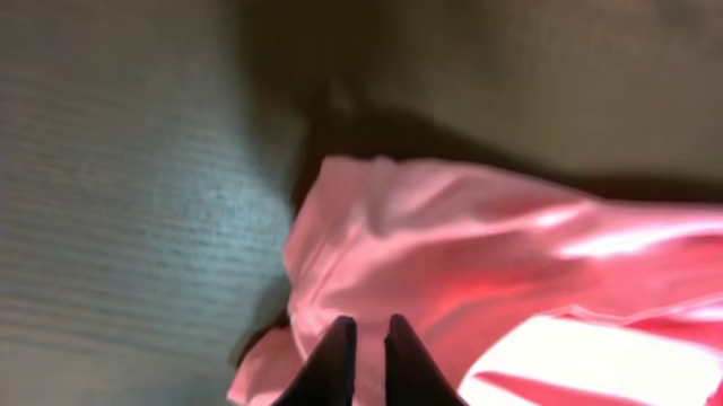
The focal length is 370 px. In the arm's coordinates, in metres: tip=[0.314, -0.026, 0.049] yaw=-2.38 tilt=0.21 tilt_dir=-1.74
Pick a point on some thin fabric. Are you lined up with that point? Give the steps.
Thin fabric: at (554, 283)
Going straight down, the gripper lands at: (344, 267)
Offset right in the picture ≈ 0.090 m
Offset up in the picture ≈ -0.018 m
Picture right, in the arm's axes = (cos(yaw), sin(yaw)) = (cos(-2.38), sin(-2.38)) = (-0.724, -0.690)
Picture up, in the arm's axes = (-sin(yaw), cos(yaw)) = (0.690, -0.724)
Move = offset right * picture right + offset up * picture up = 0.090 * (-0.724, -0.690) + (-0.018) * (0.690, -0.724) = (-0.078, -0.049) m
Goal = tip + move = (0.314, -0.026) + (-0.078, -0.049) = (0.236, -0.075) m
Distance to move = sqrt((-0.078)^2 + (-0.049)^2) = 0.092 m
Lined up (within 0.02 m)? 0.092 >= 0.02, so no
